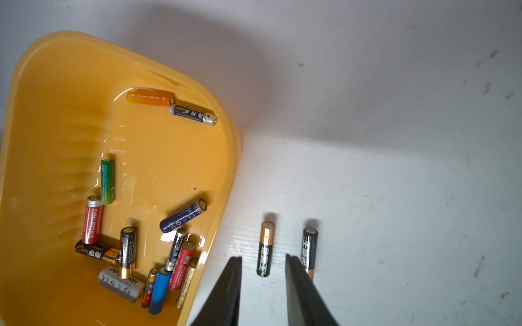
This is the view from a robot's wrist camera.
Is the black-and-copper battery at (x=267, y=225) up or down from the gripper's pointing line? down
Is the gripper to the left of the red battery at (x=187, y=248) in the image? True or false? false
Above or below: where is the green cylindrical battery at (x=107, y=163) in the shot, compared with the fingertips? above
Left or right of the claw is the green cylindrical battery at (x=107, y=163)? left
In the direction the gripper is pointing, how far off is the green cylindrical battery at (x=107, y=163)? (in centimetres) 10.0 centimetres
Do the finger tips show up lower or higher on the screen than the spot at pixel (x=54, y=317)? higher
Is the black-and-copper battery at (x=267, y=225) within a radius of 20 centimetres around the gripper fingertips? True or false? true
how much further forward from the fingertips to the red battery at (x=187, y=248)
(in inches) 2.6 inches
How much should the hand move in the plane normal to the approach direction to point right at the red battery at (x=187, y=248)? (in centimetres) left: 7.4 centimetres, down: 6.7 centimetres
